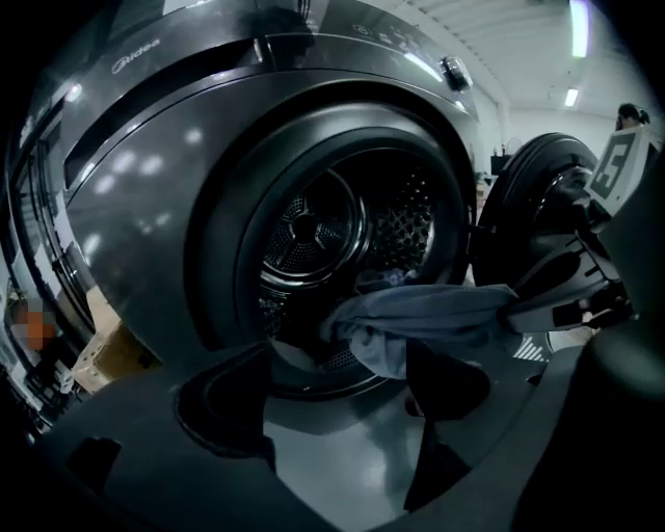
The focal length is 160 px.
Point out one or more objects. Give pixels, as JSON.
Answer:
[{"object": "garment", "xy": [427, 318]}]

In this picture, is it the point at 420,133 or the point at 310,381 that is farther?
the point at 310,381

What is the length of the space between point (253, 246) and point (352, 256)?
23.83 inches

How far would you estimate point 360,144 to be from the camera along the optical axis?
0.391 ft

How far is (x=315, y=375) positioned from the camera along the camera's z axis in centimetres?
22.3

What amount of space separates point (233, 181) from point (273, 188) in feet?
0.09

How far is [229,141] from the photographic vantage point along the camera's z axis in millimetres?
70

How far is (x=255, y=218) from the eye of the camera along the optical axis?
0.10 metres

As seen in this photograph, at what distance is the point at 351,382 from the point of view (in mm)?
275

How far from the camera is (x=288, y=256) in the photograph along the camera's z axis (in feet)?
2.02

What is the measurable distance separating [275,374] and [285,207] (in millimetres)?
204

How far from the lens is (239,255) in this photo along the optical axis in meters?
0.11

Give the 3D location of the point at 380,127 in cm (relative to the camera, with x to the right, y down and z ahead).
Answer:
(4.2, -13.1, 11.8)

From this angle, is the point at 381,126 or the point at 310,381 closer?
the point at 381,126

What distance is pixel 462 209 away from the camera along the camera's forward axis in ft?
0.77

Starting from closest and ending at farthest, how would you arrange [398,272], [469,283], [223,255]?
1. [223,255]
2. [469,283]
3. [398,272]

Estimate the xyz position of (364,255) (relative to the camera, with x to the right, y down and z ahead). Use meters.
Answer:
(0.124, -0.044, 0.699)

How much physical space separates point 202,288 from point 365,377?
0.34m
